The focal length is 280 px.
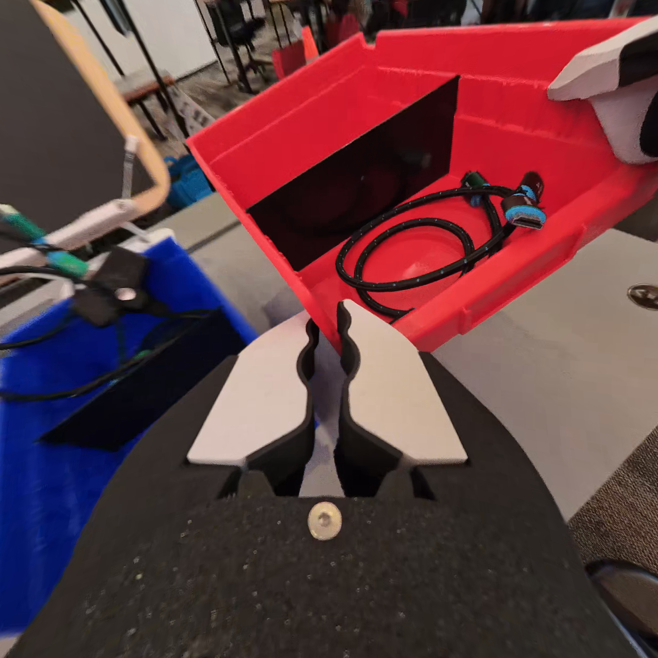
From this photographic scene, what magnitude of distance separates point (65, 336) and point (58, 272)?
92 mm

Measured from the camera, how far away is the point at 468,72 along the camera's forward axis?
20.9cm

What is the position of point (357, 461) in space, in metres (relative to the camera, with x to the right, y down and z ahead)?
(0.008, 0.035, 0.072)

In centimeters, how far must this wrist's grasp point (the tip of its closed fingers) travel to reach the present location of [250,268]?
33.6

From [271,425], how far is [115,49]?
6893 millimetres

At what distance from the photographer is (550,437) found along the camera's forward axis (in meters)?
0.227

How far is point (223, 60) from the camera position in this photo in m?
4.672

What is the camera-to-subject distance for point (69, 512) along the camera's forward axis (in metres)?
0.225

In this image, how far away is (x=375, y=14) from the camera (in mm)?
3762

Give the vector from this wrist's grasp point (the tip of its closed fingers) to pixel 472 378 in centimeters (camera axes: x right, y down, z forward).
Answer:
(14.1, 5.8, 12.4)

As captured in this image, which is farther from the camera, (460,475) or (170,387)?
(170,387)

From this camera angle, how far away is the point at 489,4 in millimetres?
2703

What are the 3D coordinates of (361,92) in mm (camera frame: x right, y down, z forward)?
(36, -263, 307)

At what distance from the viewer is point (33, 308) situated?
51.8 cm

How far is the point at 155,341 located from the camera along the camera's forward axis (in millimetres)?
368

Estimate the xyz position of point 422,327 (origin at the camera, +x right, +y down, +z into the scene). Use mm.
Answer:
(46, -1, 135)

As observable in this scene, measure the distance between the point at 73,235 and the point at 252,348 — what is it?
0.414 m

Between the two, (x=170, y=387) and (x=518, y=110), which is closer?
(x=518, y=110)

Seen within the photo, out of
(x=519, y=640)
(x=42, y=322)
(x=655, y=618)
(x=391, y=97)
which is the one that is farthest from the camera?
(x=655, y=618)

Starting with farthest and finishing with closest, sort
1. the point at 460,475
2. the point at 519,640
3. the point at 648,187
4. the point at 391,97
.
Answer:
the point at 391,97
the point at 648,187
the point at 460,475
the point at 519,640

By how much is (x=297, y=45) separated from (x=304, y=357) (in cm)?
473.7

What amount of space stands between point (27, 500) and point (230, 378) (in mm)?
258

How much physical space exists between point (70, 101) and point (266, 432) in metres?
0.502

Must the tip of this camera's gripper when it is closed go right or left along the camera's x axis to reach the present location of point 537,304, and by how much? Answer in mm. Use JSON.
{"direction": "right", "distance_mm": 226}

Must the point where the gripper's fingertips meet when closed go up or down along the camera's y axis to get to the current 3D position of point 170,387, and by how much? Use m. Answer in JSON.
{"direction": "down", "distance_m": 0.074}

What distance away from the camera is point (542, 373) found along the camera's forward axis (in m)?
0.256

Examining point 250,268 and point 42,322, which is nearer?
point 42,322
